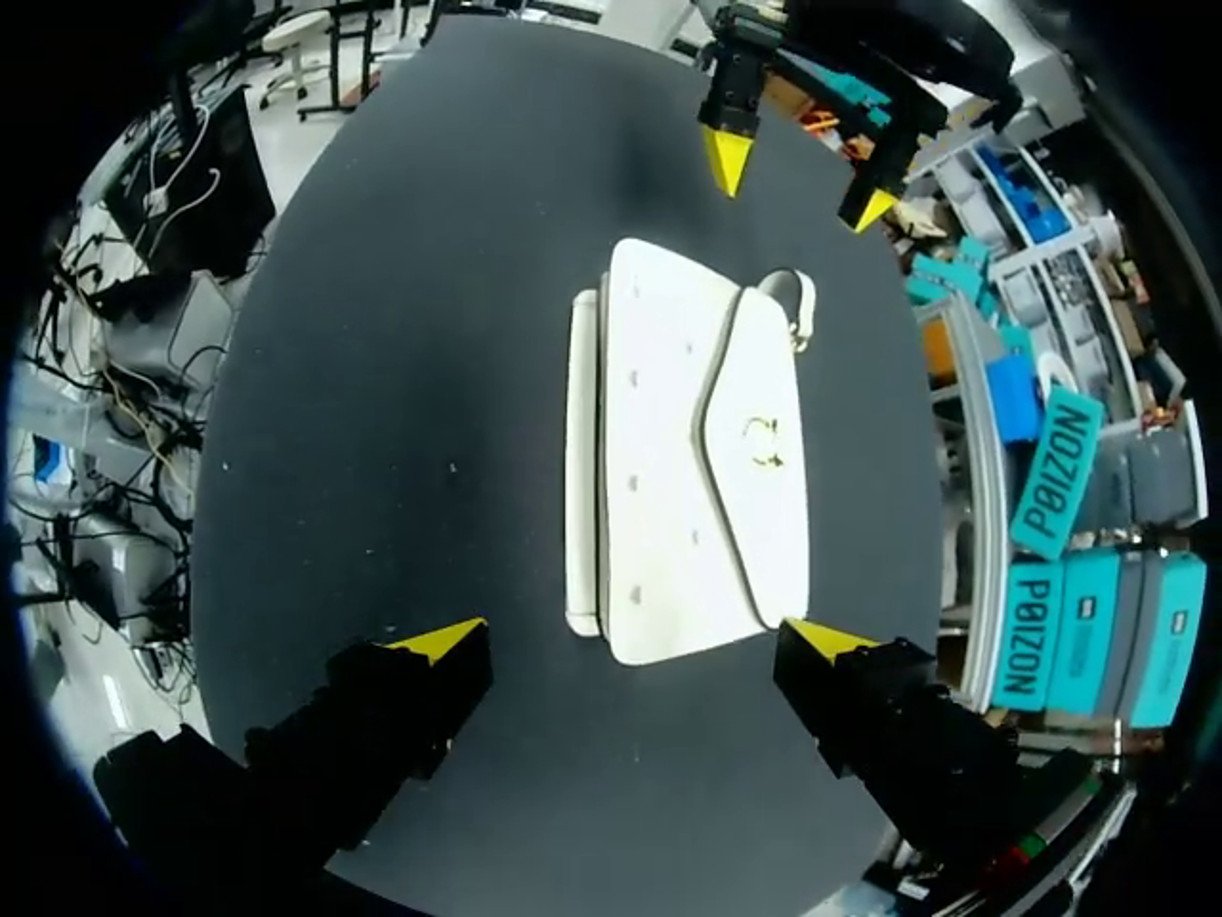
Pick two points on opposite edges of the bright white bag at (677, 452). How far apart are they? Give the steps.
Real size ≈ 13.3 cm
Edge pixels: (566, 450), (802, 455)
Size in pixels = √((802 - 566)² + (455 - 450)²) = 236 px
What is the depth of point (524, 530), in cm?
20.2
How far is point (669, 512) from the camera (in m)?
0.179
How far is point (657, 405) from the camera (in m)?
0.182
